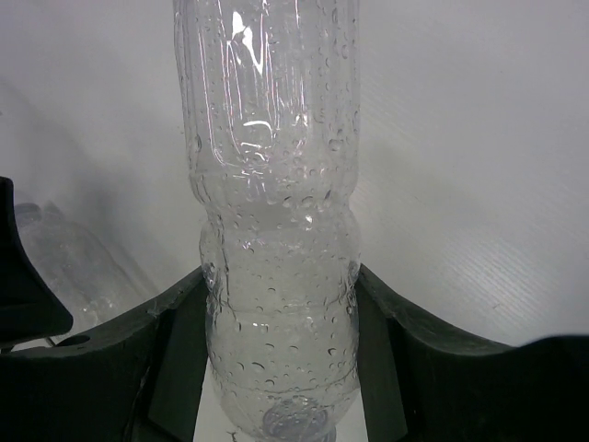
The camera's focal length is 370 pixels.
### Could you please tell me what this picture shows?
It shows a transparent bottle dotted with droplets between the black fingers of a gripper, above a pale surface with another clear object at the left.

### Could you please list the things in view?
A clear plastic bottle covered in droplets, black gripper fingers, another clear bottle-like object at the left, and a pale surface.

### I'm wondering how far the spot at [94, 287] is from the wet bottle at [271, 184]. Measure in cm. Digits only.
29.2

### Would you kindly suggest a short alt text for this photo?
Clear, droplet-covered bottle between black gripper fingers

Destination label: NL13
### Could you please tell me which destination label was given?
NL13

